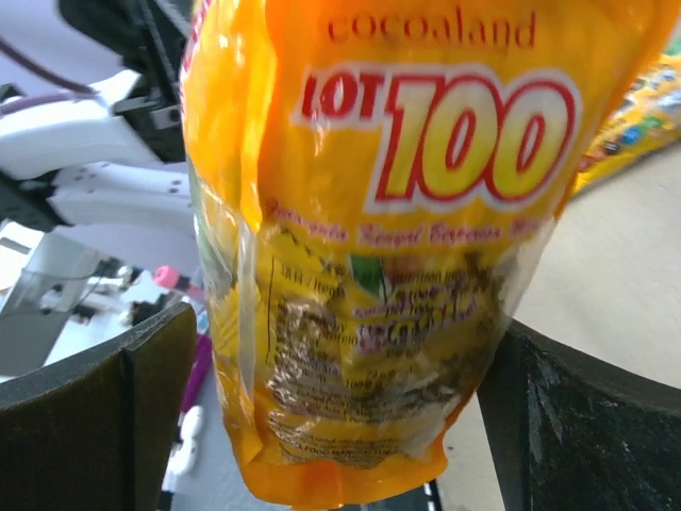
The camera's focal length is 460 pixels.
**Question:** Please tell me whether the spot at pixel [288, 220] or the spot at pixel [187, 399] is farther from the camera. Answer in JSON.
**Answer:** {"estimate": "spot at pixel [187, 399]"}

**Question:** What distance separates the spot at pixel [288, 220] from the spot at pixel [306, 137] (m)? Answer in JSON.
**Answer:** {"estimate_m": 0.015}

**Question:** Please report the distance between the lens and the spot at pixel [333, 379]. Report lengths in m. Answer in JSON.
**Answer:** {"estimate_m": 0.095}

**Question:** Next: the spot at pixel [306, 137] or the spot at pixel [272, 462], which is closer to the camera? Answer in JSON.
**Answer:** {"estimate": "spot at pixel [306, 137]"}

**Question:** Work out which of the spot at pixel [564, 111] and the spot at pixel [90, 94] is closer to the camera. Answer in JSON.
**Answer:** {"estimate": "spot at pixel [564, 111]"}

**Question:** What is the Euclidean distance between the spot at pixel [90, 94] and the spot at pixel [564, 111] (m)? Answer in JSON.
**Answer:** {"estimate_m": 0.399}

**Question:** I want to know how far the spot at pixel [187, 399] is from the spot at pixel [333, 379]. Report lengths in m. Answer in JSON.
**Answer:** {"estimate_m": 0.766}

